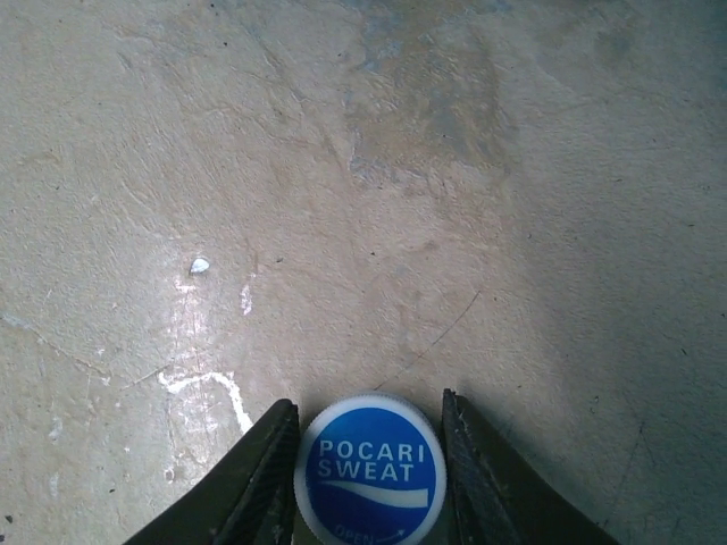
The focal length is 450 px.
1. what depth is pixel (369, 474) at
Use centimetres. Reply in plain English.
Pixel (369, 474) sits 8.5 cm from the camera.
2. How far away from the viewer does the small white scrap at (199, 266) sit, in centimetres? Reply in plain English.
From the lens, the small white scrap at (199, 266) is about 11.2 cm away.
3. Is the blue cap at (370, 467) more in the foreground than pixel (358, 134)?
Yep.
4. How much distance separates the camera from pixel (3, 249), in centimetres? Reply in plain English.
Pixel (3, 249) has a depth from the camera of 11.7 cm.
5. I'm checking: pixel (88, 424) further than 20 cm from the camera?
Nope.
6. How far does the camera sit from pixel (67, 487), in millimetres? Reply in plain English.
Relative to the camera, pixel (67, 487) sits at a depth of 100 mm.
